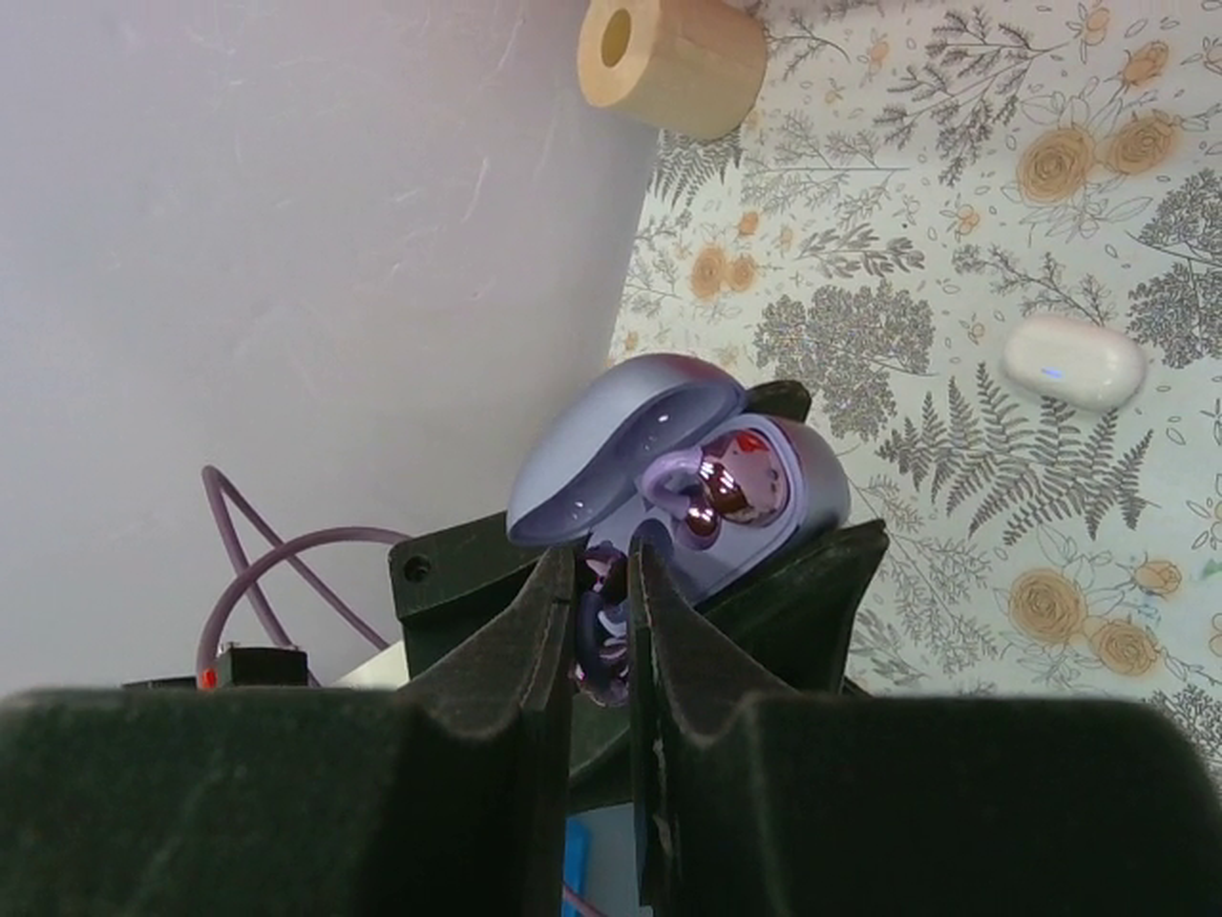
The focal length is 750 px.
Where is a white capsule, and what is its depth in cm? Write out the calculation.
Location: (1074, 362)
Opposite edges: (1061, 399), (1088, 322)
Size in the image = √((1088 − 1061)² + (399 − 322)²) = 82 px
True size ≈ 4.0 cm
Depth = focal length × true size ÷ size in the image = 750 × 4.0 ÷ 82 = 36.6 cm
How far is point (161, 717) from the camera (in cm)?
3.3
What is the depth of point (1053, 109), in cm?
40.1
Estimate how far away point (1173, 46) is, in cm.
35.7
